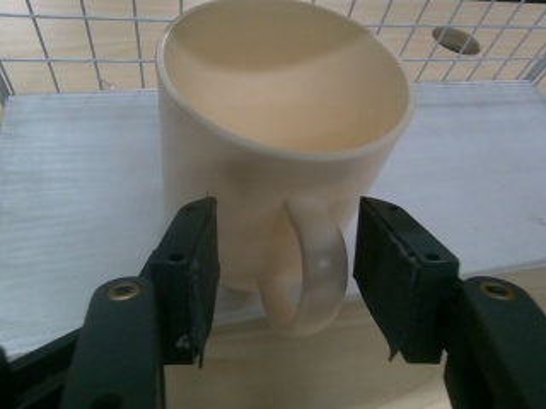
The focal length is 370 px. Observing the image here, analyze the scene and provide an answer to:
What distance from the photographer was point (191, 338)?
73 mm

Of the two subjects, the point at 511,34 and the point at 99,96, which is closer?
the point at 99,96

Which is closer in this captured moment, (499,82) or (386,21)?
(499,82)

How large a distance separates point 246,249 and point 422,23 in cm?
37.0

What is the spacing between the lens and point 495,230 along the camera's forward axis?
21.5 centimetres

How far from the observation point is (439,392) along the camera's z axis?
17.3cm

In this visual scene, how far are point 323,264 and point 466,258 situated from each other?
0.15 m

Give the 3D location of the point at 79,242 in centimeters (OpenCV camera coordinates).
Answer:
(-8.9, 1.8, 16.4)

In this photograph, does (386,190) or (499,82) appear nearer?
(386,190)

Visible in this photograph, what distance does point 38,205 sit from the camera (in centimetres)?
17.0

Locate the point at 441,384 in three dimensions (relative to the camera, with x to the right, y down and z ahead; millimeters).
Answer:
(78, 84, 176)

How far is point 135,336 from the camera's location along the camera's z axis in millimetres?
55

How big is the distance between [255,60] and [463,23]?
0.34 meters

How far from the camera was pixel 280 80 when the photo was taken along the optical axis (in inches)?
6.41

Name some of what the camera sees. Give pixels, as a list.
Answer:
- cream mug (275, 145)

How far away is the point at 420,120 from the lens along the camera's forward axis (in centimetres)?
26.3

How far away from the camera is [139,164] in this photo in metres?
0.20

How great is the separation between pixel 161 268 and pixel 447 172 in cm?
21.3
